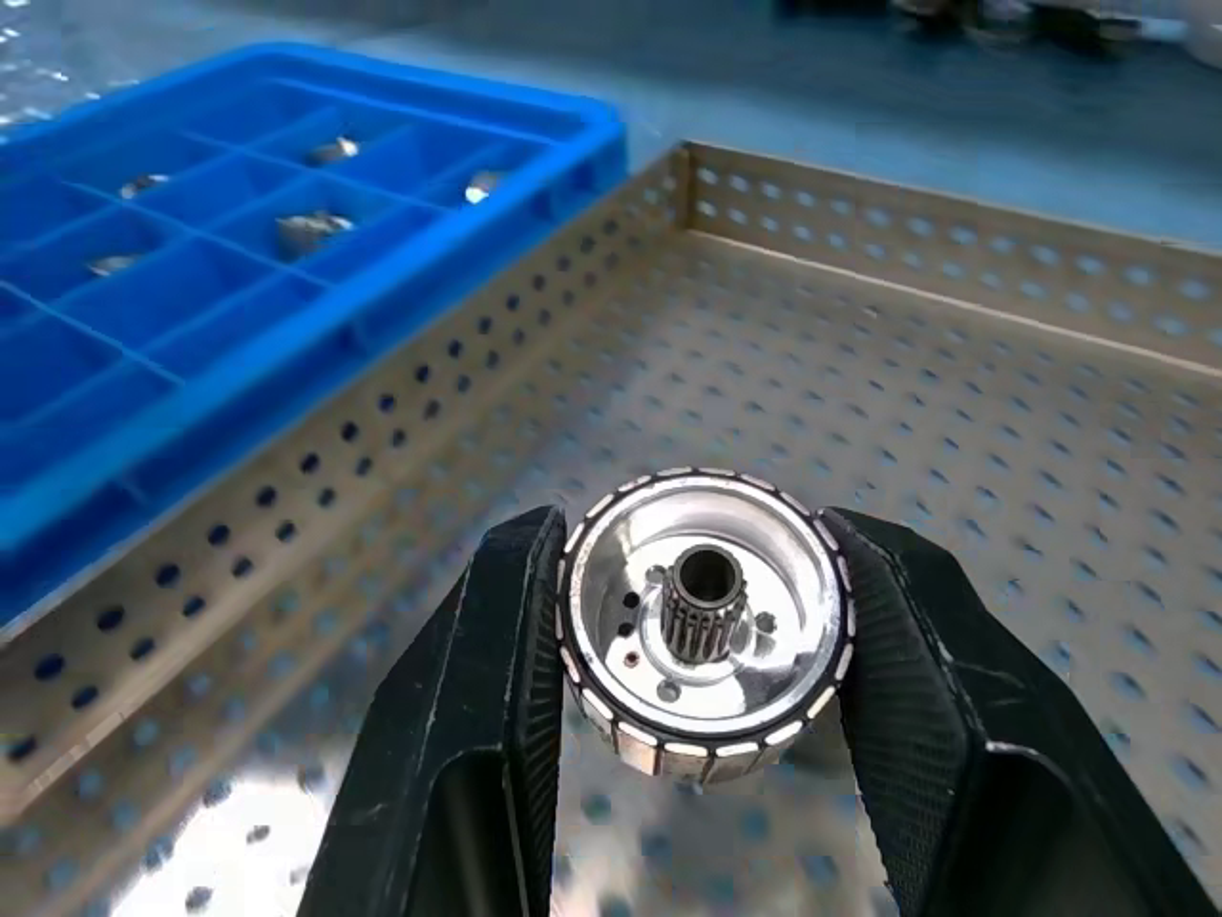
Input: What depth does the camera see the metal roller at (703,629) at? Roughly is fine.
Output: Roughly 8 cm from the viewpoint.
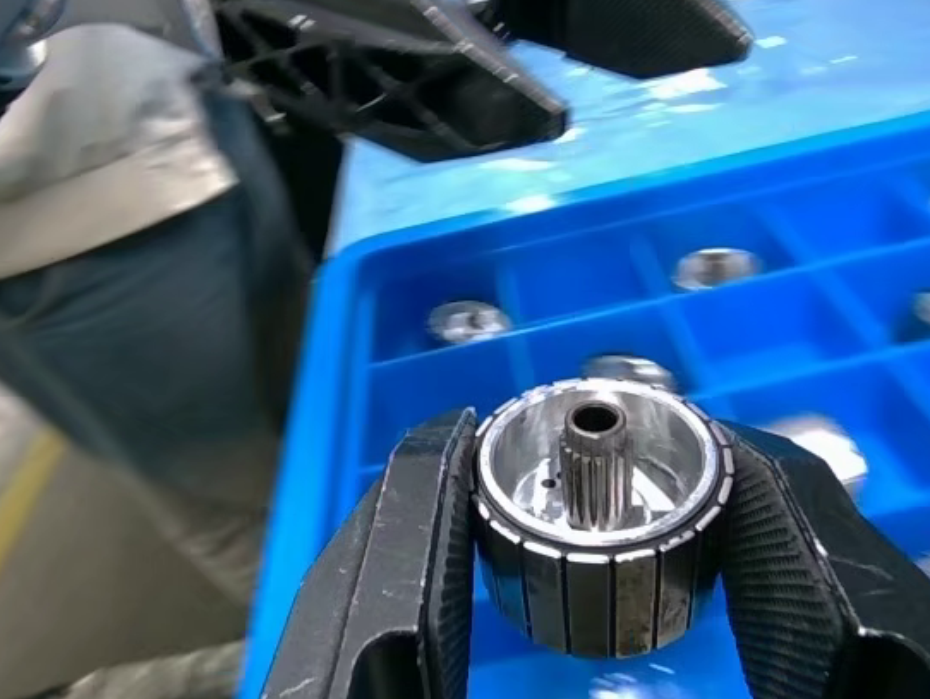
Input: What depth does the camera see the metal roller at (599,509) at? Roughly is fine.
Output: Roughly 8 cm from the viewpoint.
